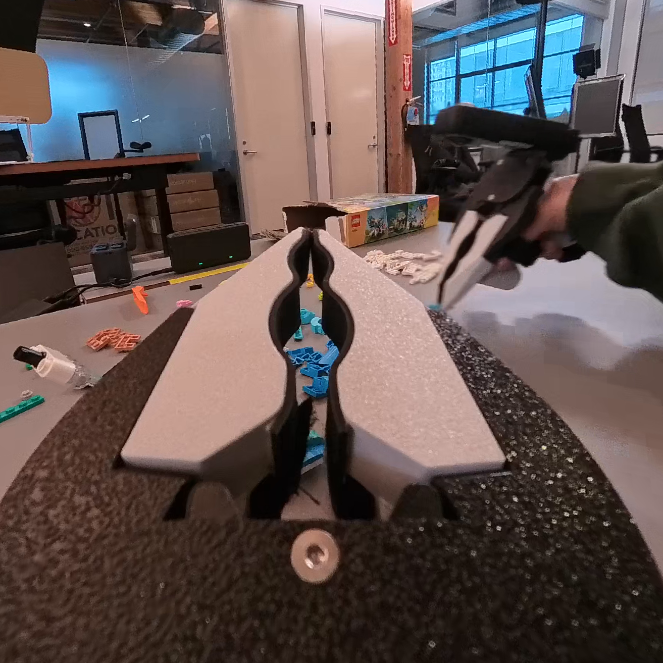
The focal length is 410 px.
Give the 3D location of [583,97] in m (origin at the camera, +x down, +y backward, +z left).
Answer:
(-1.351, -2.238, -1.442)

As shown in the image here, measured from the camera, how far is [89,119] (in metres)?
2.109

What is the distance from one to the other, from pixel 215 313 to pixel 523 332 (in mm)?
329

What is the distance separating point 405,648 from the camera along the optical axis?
48mm

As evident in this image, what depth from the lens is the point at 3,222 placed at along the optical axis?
1978 millimetres

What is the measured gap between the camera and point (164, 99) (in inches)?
136.65

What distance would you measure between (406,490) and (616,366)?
1.004 feet

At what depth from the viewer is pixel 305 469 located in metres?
0.219

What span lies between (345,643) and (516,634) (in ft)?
0.060

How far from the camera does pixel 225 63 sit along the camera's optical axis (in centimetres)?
364.6

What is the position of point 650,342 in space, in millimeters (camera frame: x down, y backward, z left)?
(5, -335, -247)

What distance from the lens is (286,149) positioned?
4.406 m

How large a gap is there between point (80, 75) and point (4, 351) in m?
3.865

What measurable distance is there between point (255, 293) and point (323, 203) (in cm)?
66.2

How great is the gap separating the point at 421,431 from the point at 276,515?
5.89 inches

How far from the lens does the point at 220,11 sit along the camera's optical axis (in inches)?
135.11

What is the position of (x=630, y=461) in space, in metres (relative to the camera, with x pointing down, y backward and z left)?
(0.062, -0.223, -0.149)

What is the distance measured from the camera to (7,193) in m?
1.387
